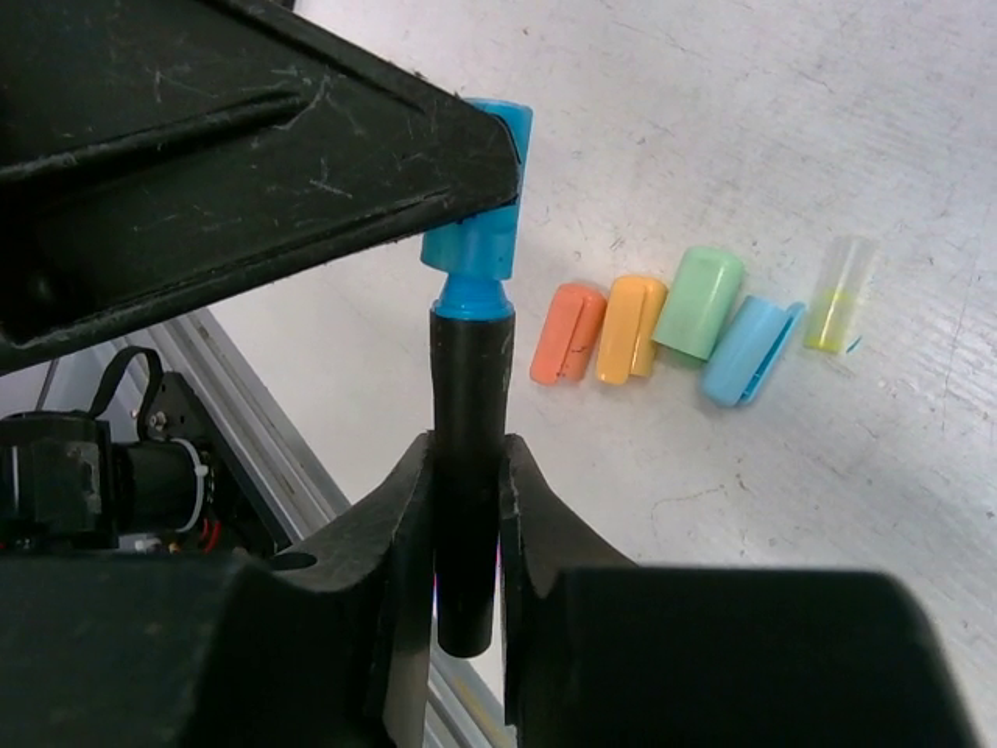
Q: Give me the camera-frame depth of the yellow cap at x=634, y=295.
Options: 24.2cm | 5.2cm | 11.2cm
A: 24.2cm
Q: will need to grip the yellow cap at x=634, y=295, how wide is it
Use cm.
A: 2.0cm
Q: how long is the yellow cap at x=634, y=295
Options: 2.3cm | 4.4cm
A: 4.4cm
